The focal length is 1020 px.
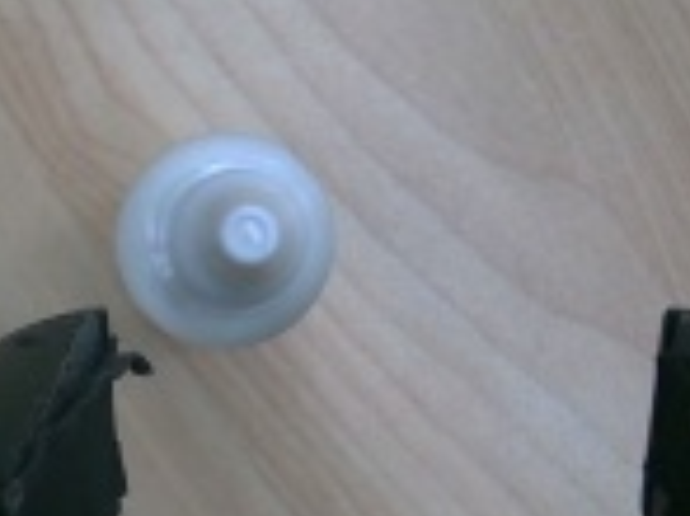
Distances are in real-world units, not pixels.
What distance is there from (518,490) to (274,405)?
2.02 inches

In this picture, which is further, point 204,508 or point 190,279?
point 204,508

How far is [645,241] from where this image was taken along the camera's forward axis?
205 mm

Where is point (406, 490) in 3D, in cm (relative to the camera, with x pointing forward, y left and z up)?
(19.6, -1.2, -4.5)

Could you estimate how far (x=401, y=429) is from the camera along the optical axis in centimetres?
19.6

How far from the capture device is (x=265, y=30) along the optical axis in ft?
0.63

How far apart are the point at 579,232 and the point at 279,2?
7.3 cm

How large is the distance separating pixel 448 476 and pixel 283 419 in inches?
1.35

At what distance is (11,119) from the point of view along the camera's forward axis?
0.18m

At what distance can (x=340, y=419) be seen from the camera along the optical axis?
193mm

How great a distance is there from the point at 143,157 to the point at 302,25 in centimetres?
3.8

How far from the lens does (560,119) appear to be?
202 millimetres

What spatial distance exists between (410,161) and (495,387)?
0.05 meters

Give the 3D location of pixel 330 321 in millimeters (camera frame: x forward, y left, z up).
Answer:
(193, 3, -12)

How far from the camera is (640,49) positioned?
0.672ft

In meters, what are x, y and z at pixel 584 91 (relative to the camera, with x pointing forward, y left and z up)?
(0.203, -0.046, 0.032)

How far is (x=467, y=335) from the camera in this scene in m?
0.20

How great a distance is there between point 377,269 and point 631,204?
0.172 ft

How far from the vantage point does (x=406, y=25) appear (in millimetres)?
196
